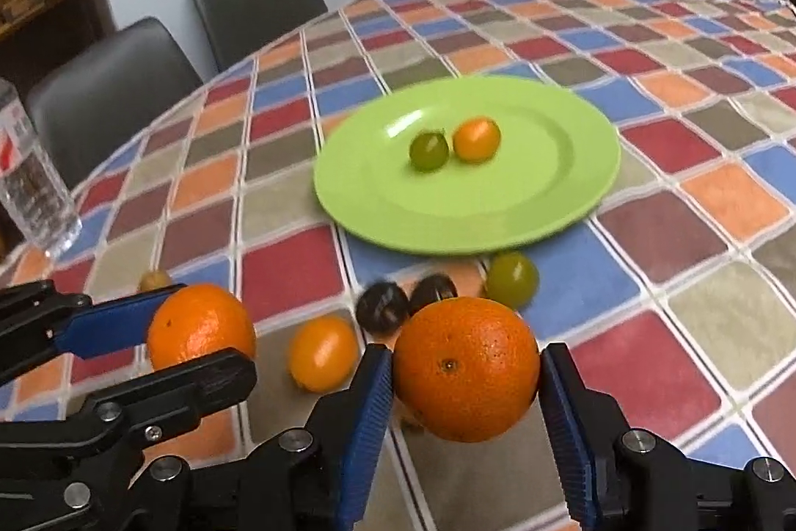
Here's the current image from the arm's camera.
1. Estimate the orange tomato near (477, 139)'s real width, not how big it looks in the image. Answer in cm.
~3.4 cm
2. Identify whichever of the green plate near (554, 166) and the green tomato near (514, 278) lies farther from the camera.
The green plate
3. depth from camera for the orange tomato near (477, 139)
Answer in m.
~0.313 m
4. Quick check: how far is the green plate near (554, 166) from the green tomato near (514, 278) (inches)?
~4.7 in
